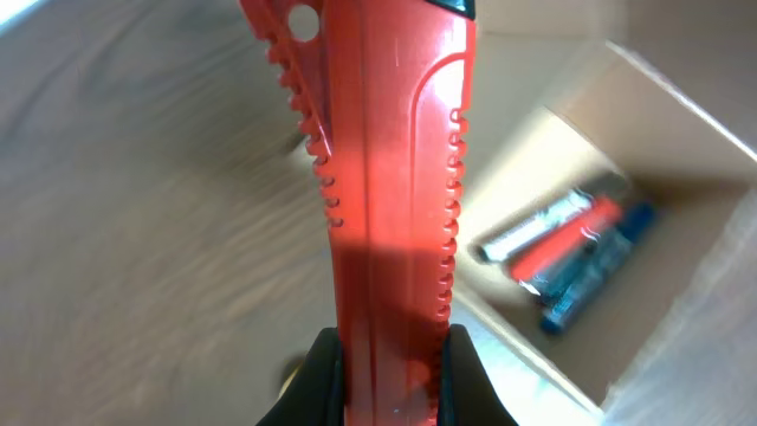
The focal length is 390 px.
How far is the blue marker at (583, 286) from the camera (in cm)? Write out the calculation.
Actual span ≈ 14.2 cm
Opposite edges: (548, 332), (648, 204)
Span in pixels = sqrt((648 - 548)^2 + (332 - 204)^2) = 162 px
Distance from the camera = focal length * actual span / span in pixels = 390 * 14.2 / 162 = 34.2 cm
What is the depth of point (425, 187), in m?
0.066
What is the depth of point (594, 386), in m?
0.226
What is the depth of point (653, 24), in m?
0.361
